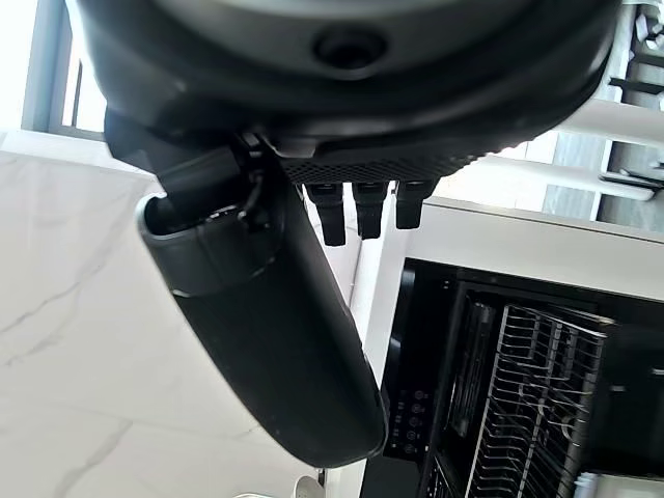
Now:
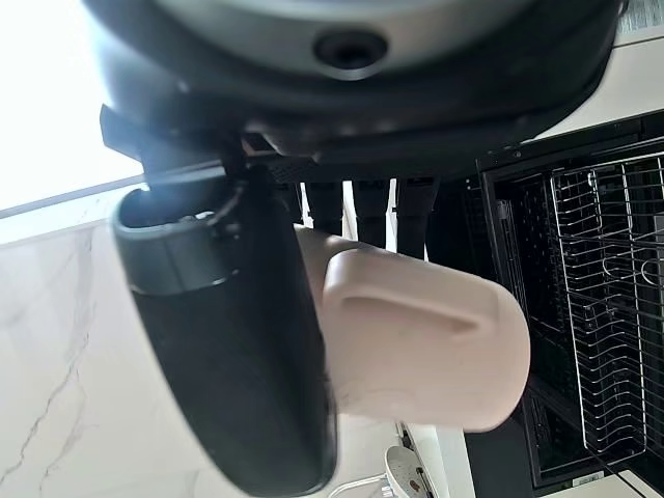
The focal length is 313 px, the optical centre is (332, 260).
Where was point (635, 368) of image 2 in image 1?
[518, 481]
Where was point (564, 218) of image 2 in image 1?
[506, 339]
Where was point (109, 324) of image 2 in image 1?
[124, 262]
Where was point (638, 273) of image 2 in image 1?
[543, 405]
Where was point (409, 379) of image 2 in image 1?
hidden
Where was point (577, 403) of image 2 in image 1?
[461, 491]
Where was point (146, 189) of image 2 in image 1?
on the gripper
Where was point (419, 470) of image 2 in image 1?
out of view
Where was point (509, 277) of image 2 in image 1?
[445, 365]
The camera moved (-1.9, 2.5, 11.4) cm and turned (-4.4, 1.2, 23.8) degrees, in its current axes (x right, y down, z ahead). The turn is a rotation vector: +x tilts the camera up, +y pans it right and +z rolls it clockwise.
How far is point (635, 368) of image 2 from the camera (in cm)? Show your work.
In image 1: (518, 481)
Lens distortion: small
Without the rotation = (518, 481) rotated by (4.4, -1.2, -23.8) degrees = (567, 359)
Parallax in x = 567 − 635 = -68 px
Pixels from centre = 567 − 332 = 235 px
Depth = (focal length × move right − pixels from centre × move ahead) ÷ parallax = (313 × (-1.9) − 235 × 11.4) ÷ (-68) = (-594.7 − 2679) ÷ (-68) = -3273.7 ÷ (-68) = 48.1 cm
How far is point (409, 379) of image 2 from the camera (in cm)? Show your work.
In image 1: hidden, so can't triangulate
Depth by eye ≈ 9.6 cm
